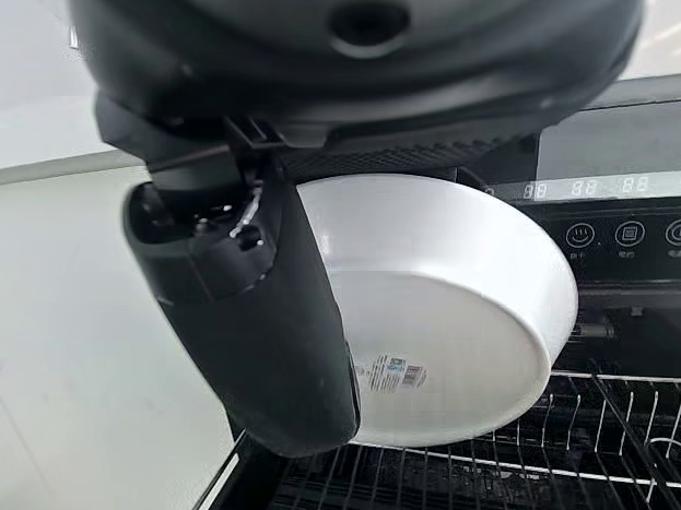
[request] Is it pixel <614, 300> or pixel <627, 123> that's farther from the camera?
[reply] Pixel <614, 300> is the farther one.
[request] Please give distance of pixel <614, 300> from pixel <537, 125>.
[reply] Around 0.197 m.
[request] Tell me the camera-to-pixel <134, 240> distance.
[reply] It's about 0.053 m away.
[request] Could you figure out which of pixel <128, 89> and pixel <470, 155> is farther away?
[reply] Probably pixel <470, 155>.
